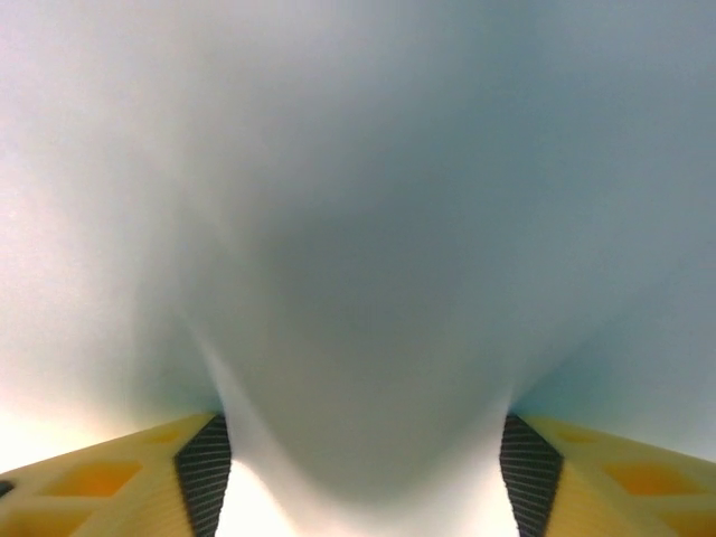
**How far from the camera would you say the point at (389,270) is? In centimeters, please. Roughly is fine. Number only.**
8

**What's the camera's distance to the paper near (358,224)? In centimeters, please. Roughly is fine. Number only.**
7

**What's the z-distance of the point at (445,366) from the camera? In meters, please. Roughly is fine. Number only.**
0.09

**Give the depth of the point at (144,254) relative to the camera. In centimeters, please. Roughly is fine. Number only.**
8

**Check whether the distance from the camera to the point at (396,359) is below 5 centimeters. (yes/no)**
No

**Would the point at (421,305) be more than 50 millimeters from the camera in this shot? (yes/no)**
Yes

